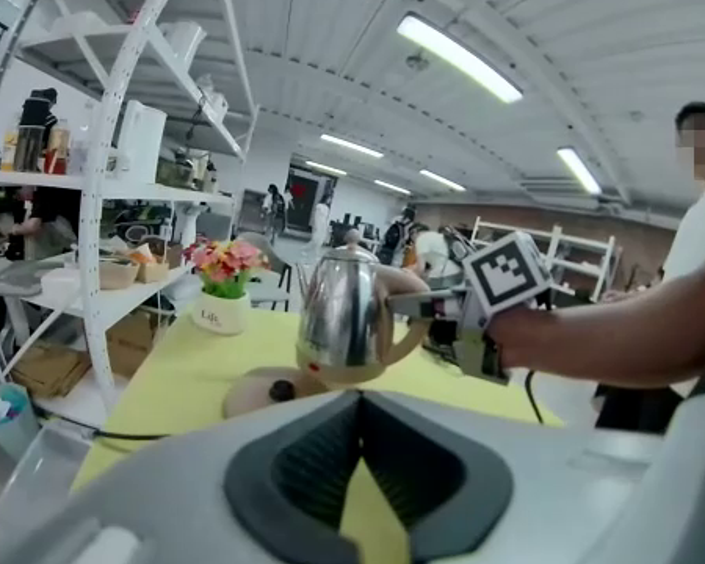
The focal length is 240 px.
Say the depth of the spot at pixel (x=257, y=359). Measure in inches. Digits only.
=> 16.4
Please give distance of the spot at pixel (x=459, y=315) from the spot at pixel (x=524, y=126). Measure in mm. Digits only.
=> 3526
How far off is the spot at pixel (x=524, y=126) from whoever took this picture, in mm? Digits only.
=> 2283
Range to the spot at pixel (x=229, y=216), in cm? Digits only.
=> 209.0
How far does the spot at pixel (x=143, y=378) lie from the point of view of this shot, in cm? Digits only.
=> 27.5
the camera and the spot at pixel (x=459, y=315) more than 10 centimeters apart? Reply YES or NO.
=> YES
